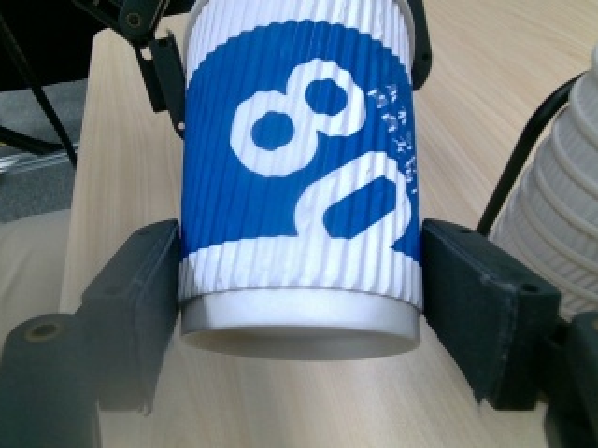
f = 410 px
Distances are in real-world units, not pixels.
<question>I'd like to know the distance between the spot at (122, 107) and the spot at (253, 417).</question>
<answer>approx. 32.3 centimeters</answer>
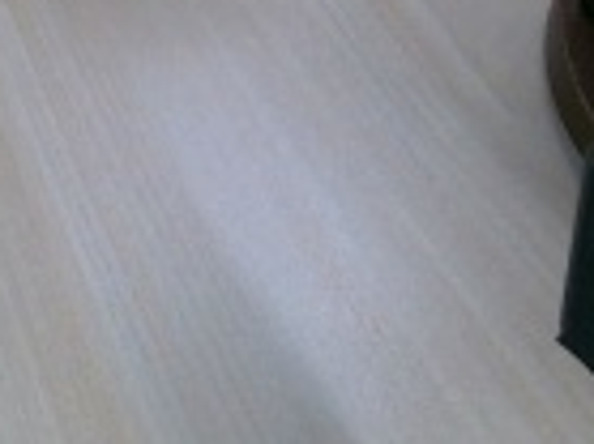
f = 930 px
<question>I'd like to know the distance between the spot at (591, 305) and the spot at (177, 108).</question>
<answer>approx. 10.4 centimeters</answer>
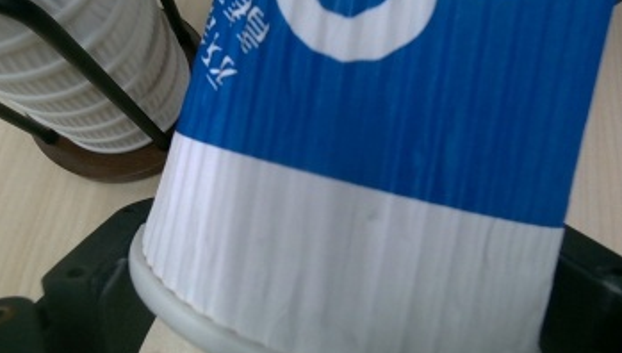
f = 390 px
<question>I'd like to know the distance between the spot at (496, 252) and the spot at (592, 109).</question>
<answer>approx. 22.5 centimeters</answer>
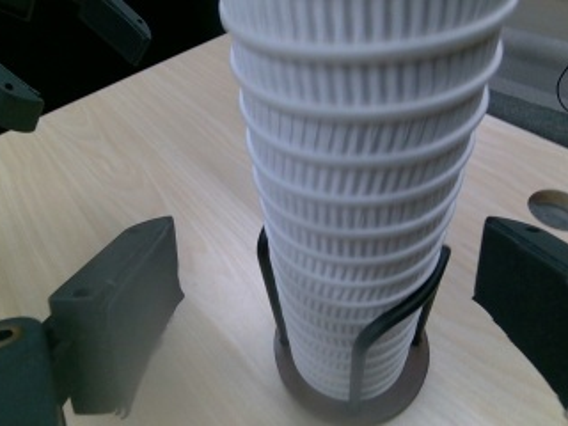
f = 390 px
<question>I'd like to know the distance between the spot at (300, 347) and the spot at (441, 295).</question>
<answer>approx. 13.9 centimeters</answer>
